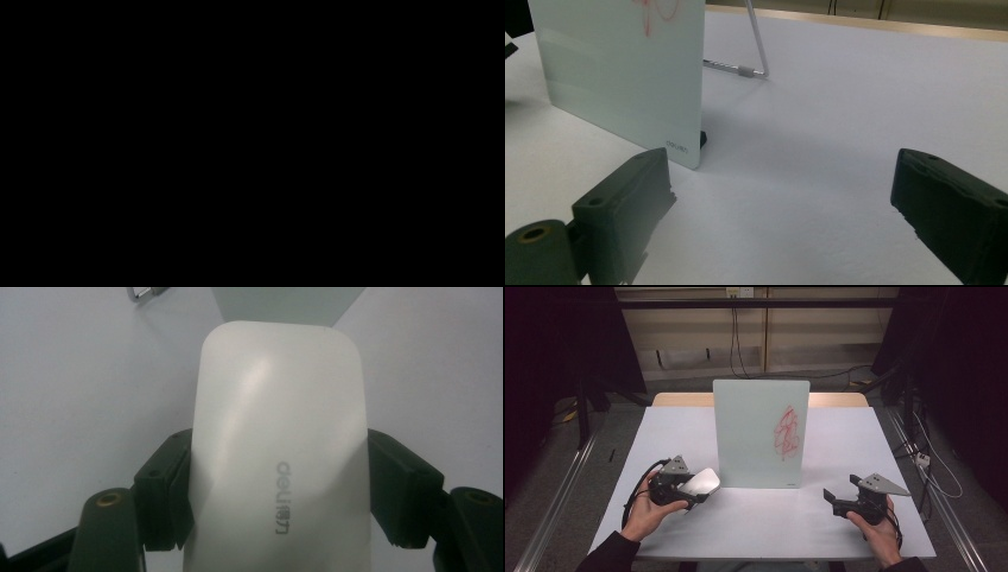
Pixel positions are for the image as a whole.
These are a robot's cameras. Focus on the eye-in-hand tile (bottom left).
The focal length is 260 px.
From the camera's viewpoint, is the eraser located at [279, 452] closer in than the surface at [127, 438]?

yep

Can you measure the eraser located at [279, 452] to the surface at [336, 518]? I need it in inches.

1.1 in

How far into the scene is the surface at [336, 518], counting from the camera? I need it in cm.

8.1 cm

